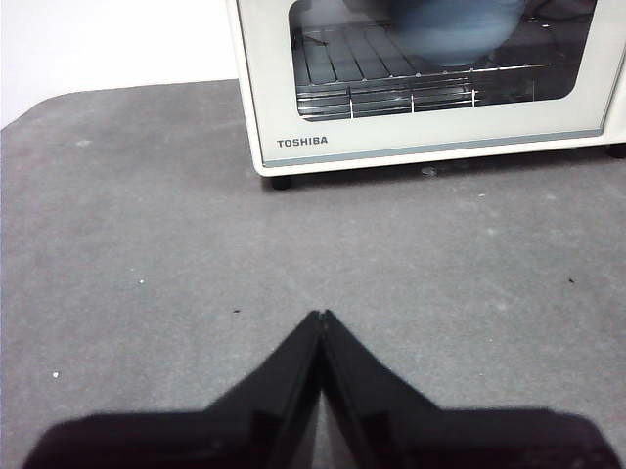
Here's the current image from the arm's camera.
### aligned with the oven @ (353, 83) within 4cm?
no

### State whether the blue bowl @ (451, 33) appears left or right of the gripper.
right

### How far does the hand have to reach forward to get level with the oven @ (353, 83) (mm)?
257

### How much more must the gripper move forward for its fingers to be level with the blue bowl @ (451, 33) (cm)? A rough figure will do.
26

